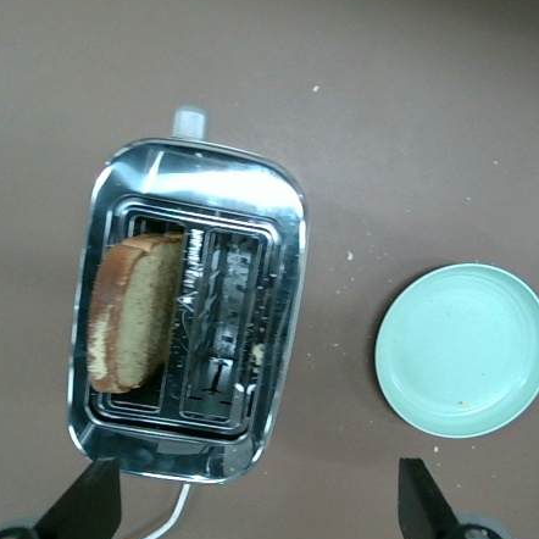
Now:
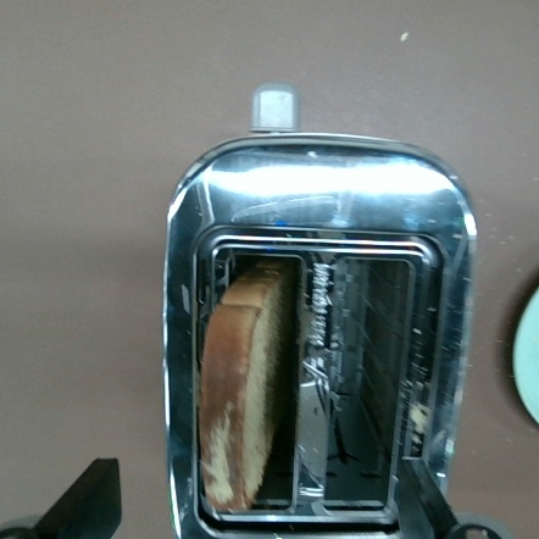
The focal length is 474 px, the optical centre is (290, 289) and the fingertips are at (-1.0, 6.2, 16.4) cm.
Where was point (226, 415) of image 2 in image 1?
[106, 311]
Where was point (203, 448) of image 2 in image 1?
[89, 336]
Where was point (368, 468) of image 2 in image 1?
[227, 399]
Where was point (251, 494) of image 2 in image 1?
[124, 383]
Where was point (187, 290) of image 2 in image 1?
[101, 236]
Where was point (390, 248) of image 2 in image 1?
[247, 226]
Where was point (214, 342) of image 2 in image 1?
[107, 262]
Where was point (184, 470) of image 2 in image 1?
[82, 368]
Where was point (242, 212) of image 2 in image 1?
[147, 187]
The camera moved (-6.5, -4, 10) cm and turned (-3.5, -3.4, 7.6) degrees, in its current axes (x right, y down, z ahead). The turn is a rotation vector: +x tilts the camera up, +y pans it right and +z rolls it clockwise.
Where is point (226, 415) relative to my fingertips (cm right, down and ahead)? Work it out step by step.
In image 1: (106, 311)
Lens distortion: small
With the camera's turn undone = (106, 311) rotated by (3.5, 3.4, -7.6) degrees = (140, 304)
Shift in y = 304 - 415 = -111 px
Pixels from centre = 304 - 289 = 15 px
Depth = (focal length × move down - pixels from centre × move ahead) / shift = (474 × (-4) - 15 × 10) / (-111) = (-1896 - 150) / (-111) = -2046 / (-111) = 18.4 cm
Right of the camera = (x - centre x) × depth / focal length = (226 - 290) × 18.4 / 474 = -2.5 cm
Down from the camera = (y - centre y) × depth / focal length = (415 - 289) × 18.4 / 474 = 4.9 cm
Offset = (right, down, depth) - fingertips = (-2.5, 4.9, 18.4) - (-1.0, 6.2, 16.4) = (-1.5, -1.3, 2.0) cm
Between the fingers? no
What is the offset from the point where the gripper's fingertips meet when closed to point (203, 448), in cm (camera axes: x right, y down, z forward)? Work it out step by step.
In image 1: (89, 336)
Lens distortion: small
With the camera's turn undone = (89, 336) rotated by (3.5, 3.4, -7.6) degrees = (128, 330)
Shift in y = 330 - 448 = -118 px
Pixels from centre = 330 - 289 = 41 px
Depth = (focal length × move down - pixels from centre × move ahead) / shift = (474 × (-4) - 41 × 10) / (-118) = (-1896 - 410) / (-118) = -2306 / (-118) = 19.5 cm
Right of the camera = (x - centre x) × depth / focal length = (203 - 290) × 19.5 / 474 = -3.6 cm
Down from the camera = (y - centre y) × depth / focal length = (448 - 289) × 19.5 / 474 = 6.5 cm
Offset = (right, down, depth) - fingertips = (-3.6, 6.5, 19.5) - (-1.0, 6.2, 16.4) = (-2.6, 0.3, 3.1) cm
Between the fingers? no
